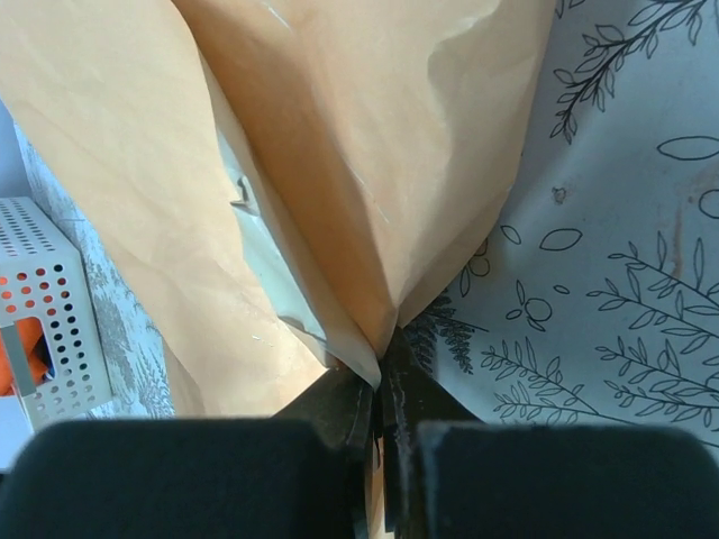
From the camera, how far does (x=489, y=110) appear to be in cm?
9.7

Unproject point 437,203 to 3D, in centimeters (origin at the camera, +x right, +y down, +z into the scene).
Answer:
(1.7, -1.4, 10.5)

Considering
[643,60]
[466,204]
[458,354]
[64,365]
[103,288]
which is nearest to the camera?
[643,60]

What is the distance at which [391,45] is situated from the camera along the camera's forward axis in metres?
0.096

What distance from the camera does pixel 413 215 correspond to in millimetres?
107

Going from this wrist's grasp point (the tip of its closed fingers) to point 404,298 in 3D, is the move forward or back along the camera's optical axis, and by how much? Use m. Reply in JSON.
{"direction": "back", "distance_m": 0.028}

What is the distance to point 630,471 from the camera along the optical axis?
30 mm

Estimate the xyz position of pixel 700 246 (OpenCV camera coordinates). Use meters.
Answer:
(0.064, -0.004, 0.088)

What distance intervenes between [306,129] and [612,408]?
0.316ft

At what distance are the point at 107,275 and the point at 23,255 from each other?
10.1cm

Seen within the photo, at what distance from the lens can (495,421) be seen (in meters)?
0.141

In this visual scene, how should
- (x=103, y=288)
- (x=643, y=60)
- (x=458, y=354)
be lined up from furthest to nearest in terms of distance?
(x=103, y=288)
(x=458, y=354)
(x=643, y=60)

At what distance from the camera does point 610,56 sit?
3.61 inches

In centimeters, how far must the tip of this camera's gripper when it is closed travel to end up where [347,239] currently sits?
4.3

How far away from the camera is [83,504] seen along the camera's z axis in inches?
1.21

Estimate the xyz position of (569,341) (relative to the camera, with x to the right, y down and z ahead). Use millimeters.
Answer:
(50, 17, 113)

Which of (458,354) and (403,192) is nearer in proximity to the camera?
(403,192)

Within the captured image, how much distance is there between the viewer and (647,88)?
0.088 meters

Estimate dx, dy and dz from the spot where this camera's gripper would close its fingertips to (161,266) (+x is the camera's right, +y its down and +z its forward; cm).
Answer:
(-8.0, -2.1, 3.4)

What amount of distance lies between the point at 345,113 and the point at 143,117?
78mm

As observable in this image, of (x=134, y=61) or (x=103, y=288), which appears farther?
(x=103, y=288)

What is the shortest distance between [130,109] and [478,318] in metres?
0.122

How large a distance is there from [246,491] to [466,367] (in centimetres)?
11.7

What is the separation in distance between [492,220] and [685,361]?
5.1 cm

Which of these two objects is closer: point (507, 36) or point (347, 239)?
point (507, 36)

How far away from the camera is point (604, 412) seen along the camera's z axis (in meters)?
0.110

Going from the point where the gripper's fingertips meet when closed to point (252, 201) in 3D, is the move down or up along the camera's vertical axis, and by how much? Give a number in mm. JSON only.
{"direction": "up", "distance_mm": 36}
